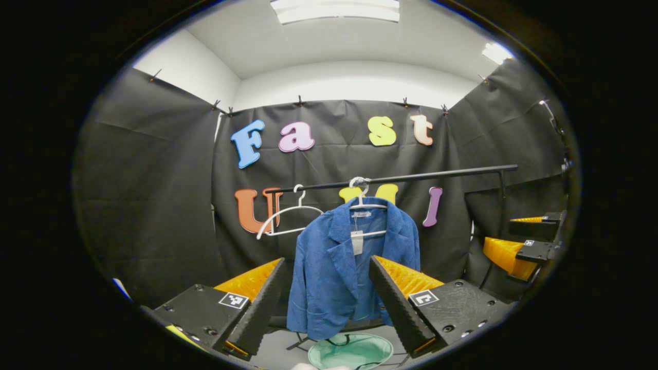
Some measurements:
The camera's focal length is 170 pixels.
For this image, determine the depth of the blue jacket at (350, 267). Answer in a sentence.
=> The blue jacket at (350, 267) is at a depth of 377 millimetres.
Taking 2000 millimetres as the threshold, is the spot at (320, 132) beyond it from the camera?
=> No.
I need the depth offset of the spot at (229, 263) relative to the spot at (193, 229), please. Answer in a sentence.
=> Relative to the camera, the spot at (229, 263) is deeper than the spot at (193, 229) by 182 millimetres.
